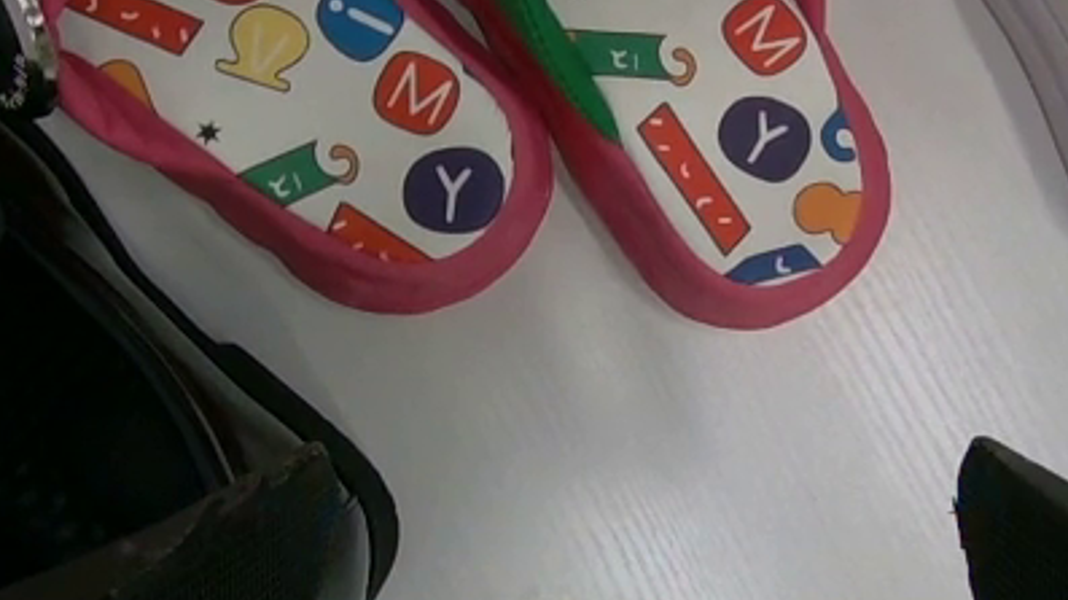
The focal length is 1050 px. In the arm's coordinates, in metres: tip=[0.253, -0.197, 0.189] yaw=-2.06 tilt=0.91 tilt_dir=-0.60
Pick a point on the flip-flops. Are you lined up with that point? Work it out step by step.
Flip-flops: pixel (698, 65)
Spot straight below the gripper: (573, 409)
Gap right in the image ≈ 0.034 m
Gap up in the image ≈ 0.098 m
Image right, in the arm's axes = (cos(yaw), sin(yaw)) = (cos(-2.06), sin(-2.06)) = (-0.470, -0.883)
Image up, in the arm's axes = (-sin(yaw), cos(yaw)) = (0.883, -0.470)
Move = gap right × image right + gap up × image up = 0.034 × (-0.470, -0.883) + 0.098 × (0.883, -0.470) = (0.071, -0.076) m
Target = tip + move = (0.253, -0.197) + (0.071, -0.076) = (0.324, -0.273) m
Length of the move = √(0.071² + (-0.076)²) = 0.104 m
Lined up (within 0.02 m)? 0.104 ≥ 0.02, so no
